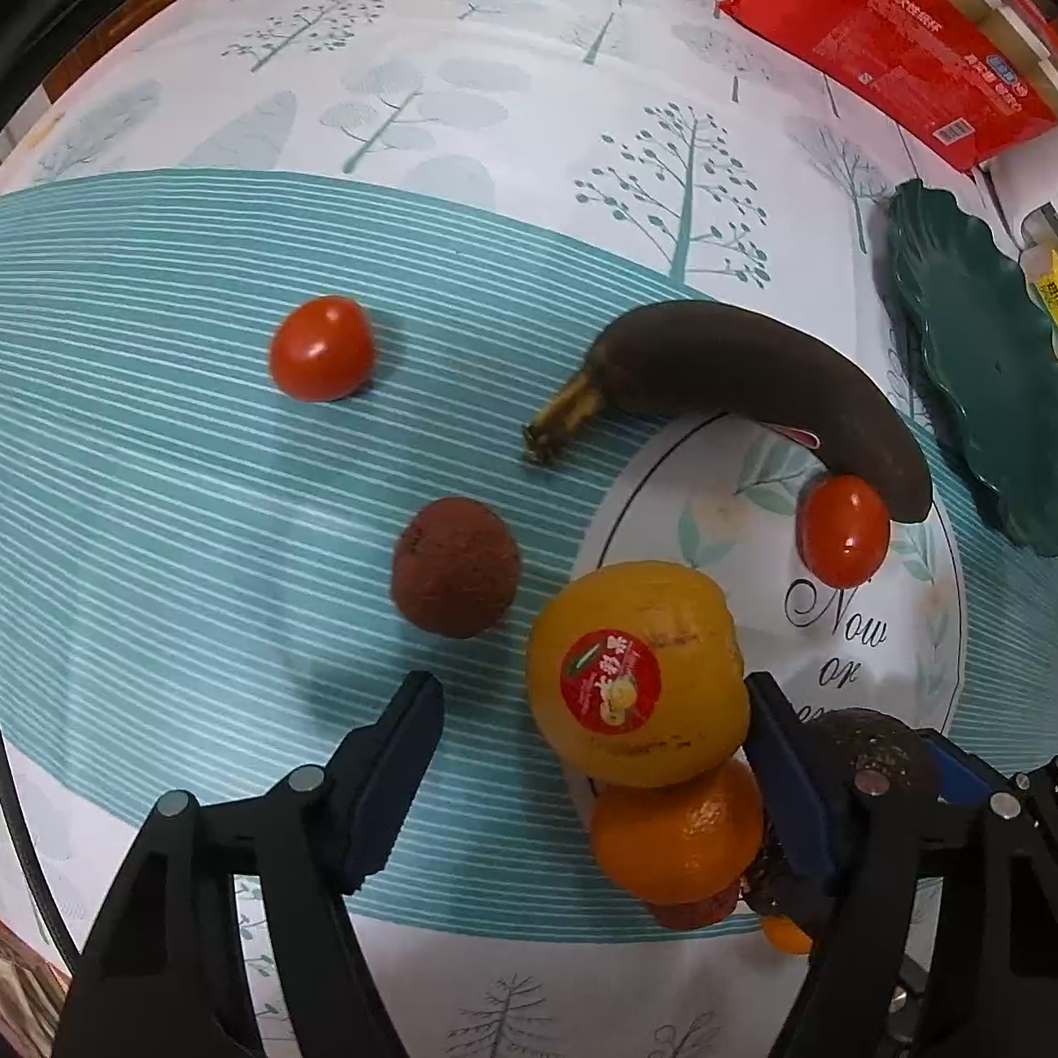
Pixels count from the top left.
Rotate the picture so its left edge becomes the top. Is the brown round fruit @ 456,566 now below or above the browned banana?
above
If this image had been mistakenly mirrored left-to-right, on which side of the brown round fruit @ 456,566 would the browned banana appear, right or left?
left
